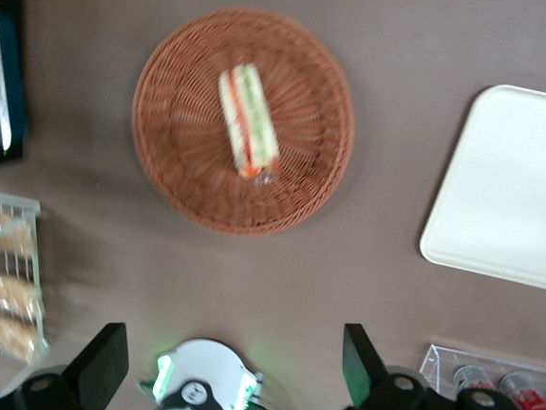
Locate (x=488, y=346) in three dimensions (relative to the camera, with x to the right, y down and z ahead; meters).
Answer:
(0.363, 0.239, 0.619)

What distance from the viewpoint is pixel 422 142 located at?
518 millimetres

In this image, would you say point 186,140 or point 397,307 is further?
point 397,307

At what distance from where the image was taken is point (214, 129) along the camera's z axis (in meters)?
0.52

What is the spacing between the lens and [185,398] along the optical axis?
552 millimetres

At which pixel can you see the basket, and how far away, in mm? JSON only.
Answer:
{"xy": [173, 177], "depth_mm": 535}

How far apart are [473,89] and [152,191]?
1.582ft

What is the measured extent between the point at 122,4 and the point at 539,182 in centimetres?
62.2

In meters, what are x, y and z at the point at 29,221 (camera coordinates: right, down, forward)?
(-0.400, 0.027, 0.594)

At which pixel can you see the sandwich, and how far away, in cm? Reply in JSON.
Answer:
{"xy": [249, 121], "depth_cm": 43.6}

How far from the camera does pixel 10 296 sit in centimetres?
62.7

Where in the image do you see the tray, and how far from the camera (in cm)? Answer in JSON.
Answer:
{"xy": [510, 188], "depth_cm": 52.4}

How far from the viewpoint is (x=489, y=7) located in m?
0.46

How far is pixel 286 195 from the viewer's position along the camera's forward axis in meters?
0.54

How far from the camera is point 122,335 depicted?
0.14 m

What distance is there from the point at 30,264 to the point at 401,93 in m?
0.66

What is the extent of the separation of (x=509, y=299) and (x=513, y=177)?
0.668 feet

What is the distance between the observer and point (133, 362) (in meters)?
0.71

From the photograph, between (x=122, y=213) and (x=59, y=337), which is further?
(x=59, y=337)

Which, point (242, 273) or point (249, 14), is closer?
point (249, 14)
